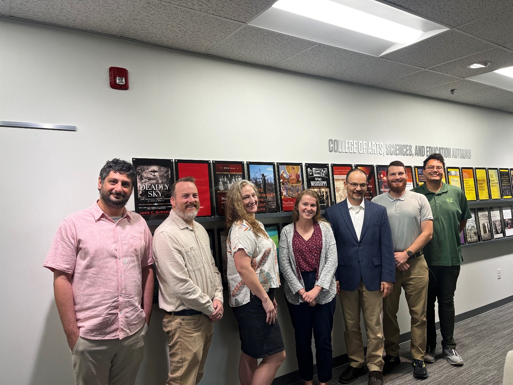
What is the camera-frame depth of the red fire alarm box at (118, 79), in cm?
250.2
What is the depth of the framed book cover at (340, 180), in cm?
359.2
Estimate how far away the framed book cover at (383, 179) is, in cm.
394.5
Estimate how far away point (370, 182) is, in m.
3.84
